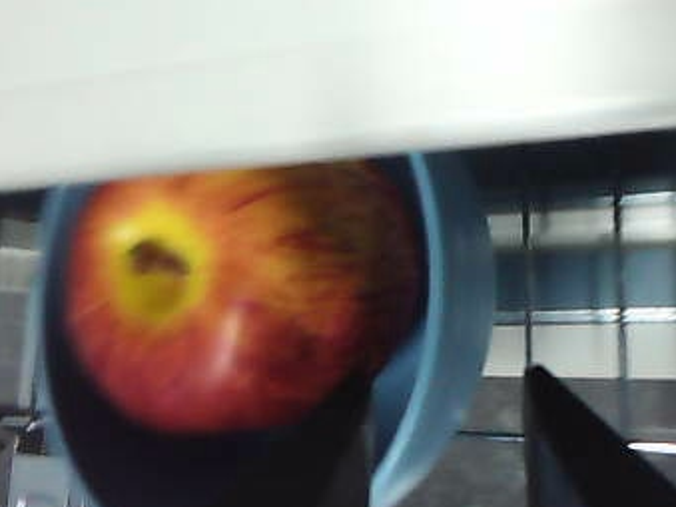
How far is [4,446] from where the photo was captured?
15.80 inches

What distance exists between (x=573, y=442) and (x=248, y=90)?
5.5 cm

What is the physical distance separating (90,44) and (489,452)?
0.216m

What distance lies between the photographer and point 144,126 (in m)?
0.115

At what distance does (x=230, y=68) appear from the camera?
109 mm

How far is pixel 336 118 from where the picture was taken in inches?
3.99

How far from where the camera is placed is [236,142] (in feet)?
0.353

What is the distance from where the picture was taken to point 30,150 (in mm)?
124

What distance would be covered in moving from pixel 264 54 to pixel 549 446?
56 millimetres

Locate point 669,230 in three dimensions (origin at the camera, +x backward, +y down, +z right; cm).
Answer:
(-25.8, -0.6, 9.8)

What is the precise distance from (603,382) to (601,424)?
0.607 ft

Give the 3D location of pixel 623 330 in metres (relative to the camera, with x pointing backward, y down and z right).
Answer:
(-0.276, 0.024, 0.089)

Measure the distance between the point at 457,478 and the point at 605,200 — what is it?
10.7 cm

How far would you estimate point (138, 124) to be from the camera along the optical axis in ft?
0.379

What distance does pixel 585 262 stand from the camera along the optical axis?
280mm

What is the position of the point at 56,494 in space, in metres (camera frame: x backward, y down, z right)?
(-0.384, 0.095, -0.110)

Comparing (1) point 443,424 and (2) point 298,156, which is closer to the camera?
(2) point 298,156

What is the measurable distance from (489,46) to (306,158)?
0.026m

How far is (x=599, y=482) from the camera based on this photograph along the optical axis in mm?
89
